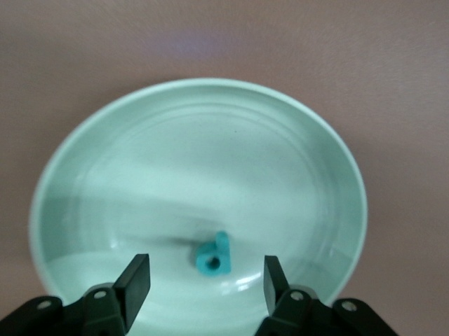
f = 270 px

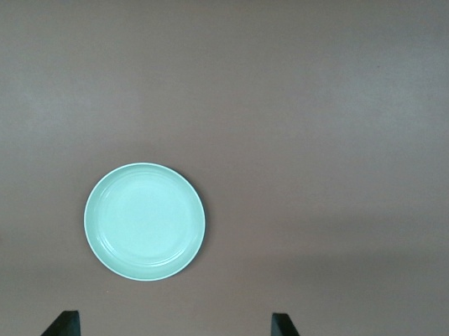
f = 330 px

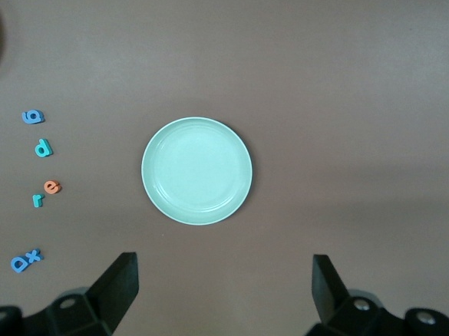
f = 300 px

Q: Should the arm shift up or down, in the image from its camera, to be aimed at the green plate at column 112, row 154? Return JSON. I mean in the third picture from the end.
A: {"result": "up"}
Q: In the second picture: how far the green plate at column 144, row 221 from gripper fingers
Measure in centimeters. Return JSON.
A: {"result_cm": 39.8}
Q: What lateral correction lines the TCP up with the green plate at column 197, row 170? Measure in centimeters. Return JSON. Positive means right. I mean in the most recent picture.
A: {"right_cm": -7.8}
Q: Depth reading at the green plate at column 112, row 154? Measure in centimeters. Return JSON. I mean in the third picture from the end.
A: {"result_cm": 15.5}
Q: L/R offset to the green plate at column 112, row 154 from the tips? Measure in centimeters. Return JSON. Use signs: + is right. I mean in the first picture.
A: {"right_cm": -5.4}
